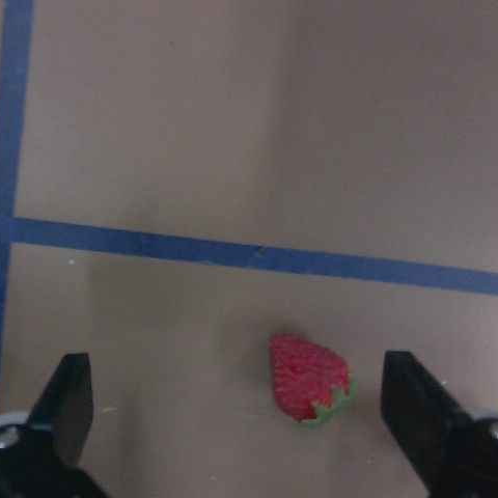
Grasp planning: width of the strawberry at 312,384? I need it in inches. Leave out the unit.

1.2

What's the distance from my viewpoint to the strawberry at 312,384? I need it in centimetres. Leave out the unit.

18.4

